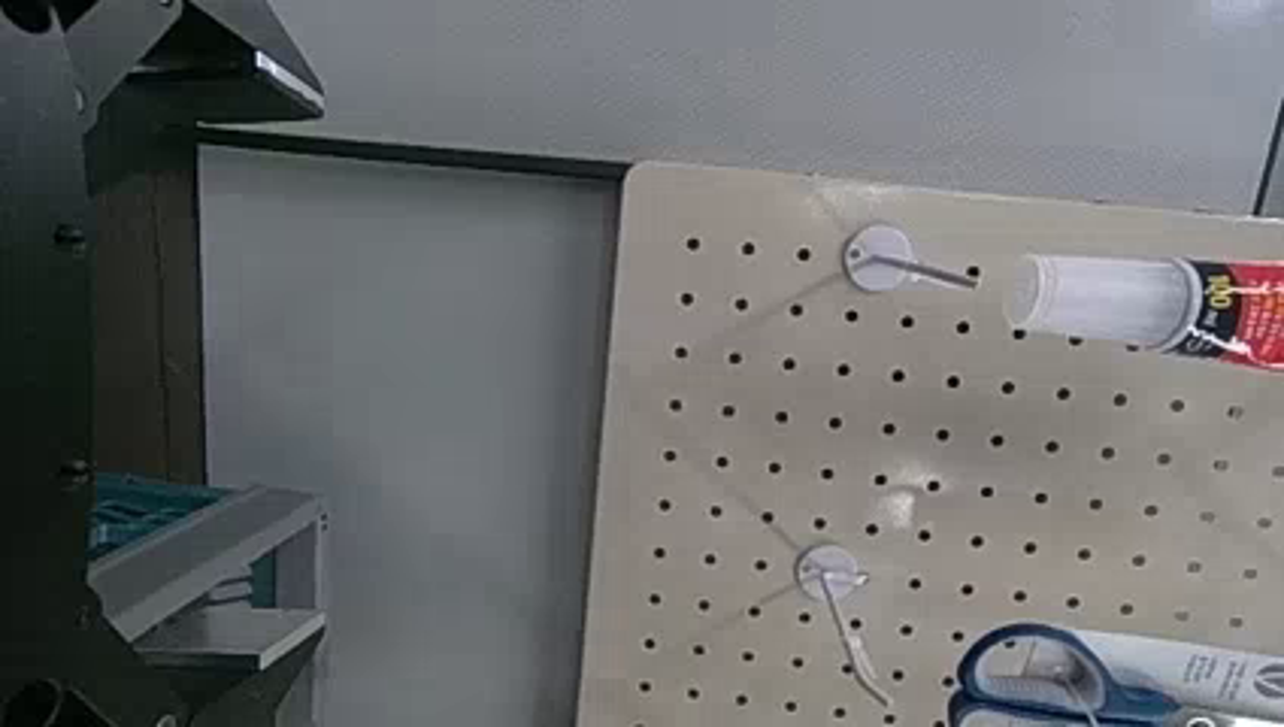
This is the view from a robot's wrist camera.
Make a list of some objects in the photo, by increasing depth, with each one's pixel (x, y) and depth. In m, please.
- white red glue tube: [1221, 310]; 0.242 m
- white round hook: [885, 240]; 0.334 m
- beige pegboard: [761, 407]; 0.355 m
- white round hook: [834, 564]; 0.366 m

